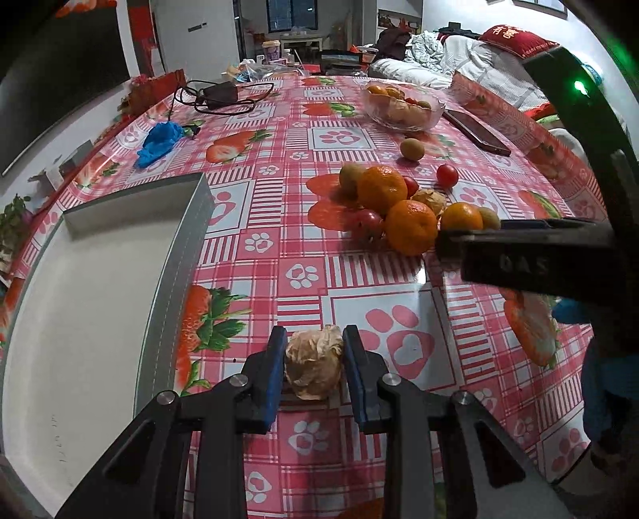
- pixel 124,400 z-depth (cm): 9.9
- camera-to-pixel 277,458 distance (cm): 9.2
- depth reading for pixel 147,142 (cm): 29.8
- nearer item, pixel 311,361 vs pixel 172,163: pixel 311,361
